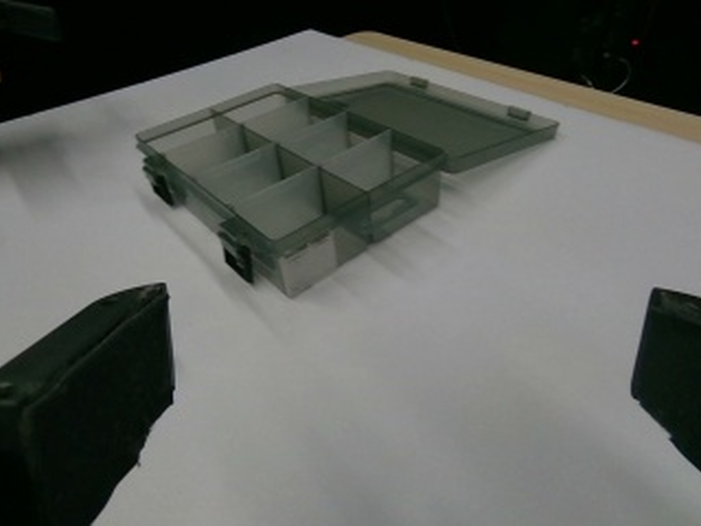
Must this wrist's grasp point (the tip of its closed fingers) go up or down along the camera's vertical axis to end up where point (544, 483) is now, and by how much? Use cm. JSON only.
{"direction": "down", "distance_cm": 7.7}

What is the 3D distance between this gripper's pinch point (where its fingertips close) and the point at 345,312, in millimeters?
148

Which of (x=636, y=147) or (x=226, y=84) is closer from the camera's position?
(x=636, y=147)

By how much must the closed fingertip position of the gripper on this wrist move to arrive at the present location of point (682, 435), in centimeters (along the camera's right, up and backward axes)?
(4.1, -2.0, 4.0)

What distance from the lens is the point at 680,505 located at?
0.17m

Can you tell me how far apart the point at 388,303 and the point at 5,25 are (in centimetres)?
38.8

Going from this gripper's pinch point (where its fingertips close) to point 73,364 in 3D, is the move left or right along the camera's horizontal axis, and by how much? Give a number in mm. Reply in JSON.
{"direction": "left", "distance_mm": 47}

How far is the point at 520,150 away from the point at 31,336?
0.35 metres

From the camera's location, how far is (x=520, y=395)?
0.686ft

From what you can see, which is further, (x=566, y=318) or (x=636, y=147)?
(x=636, y=147)

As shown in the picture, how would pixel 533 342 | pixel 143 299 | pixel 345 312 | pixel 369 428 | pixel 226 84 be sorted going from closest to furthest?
pixel 143 299 < pixel 369 428 < pixel 533 342 < pixel 345 312 < pixel 226 84

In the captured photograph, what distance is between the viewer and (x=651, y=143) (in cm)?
36.3

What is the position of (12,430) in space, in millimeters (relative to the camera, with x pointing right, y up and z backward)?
(-40, -20, -56)

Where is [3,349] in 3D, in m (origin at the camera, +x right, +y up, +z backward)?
(-0.190, -0.047, -0.260)

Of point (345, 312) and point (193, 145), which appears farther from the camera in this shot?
point (193, 145)

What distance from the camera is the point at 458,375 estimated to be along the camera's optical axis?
0.722 feet

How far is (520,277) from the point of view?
0.27 meters

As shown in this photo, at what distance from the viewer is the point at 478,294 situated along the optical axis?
25.8cm

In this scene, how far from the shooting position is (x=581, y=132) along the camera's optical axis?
1.260 ft

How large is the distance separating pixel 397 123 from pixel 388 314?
221 mm

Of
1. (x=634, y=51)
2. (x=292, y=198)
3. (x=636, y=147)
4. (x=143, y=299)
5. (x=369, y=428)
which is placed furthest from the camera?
(x=634, y=51)

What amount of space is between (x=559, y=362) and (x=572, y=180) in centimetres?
16.4

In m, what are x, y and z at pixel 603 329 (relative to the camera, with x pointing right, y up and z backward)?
(0.124, -0.033, -0.231)

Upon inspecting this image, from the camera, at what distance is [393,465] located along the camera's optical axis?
0.628 ft

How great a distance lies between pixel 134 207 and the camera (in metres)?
0.36

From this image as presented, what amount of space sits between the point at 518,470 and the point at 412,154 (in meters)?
0.21

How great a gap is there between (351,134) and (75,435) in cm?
32.9
